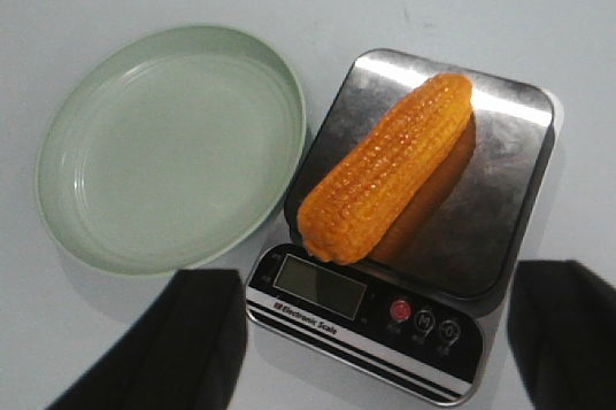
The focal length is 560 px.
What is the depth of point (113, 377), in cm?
8.1
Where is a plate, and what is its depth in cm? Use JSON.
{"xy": [172, 151], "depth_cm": 41.3}
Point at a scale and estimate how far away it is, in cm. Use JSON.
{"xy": [409, 314], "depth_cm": 31.9}
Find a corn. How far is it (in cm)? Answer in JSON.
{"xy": [348, 211], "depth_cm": 29.5}
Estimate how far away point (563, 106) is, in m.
0.385
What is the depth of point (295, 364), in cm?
34.3
